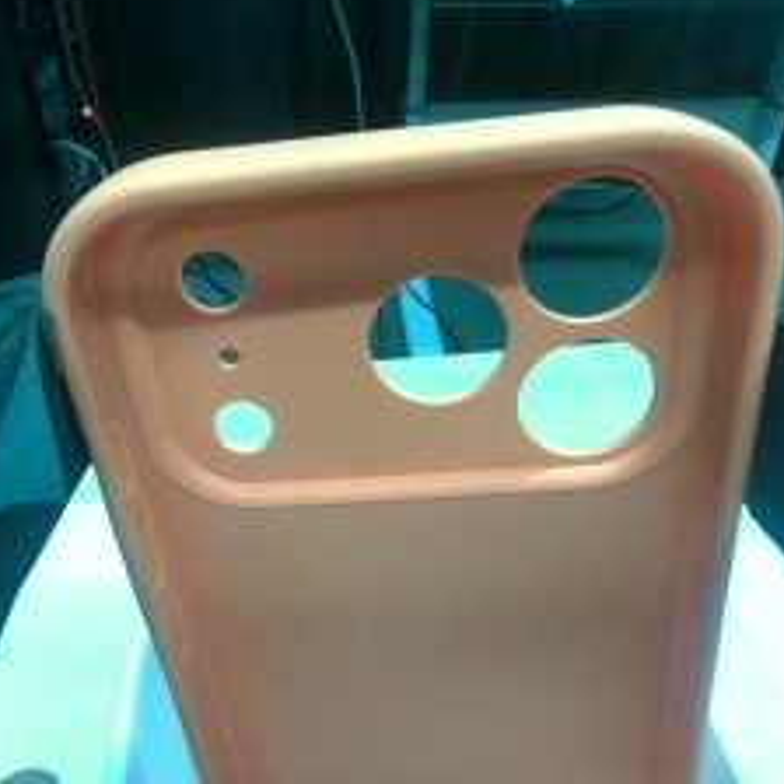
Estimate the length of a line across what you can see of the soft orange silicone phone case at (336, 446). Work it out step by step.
True size ≈ 7.7 cm
Edge pixels: (92, 446), (750, 446)
Apparent size = 750 - 92 = 658 px
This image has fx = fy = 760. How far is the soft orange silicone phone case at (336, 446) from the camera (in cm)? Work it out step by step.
Distance = focal length * true size / apparent size = 760 * 7.7 / 658 = 8.9 cm
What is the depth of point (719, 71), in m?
1.61
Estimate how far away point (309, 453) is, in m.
0.10
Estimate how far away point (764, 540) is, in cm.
27.5
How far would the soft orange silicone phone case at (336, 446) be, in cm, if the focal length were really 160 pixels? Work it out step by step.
Distance = focal length * true size / apparent size = 160 * 7.7 / 658 = 1.9 cm
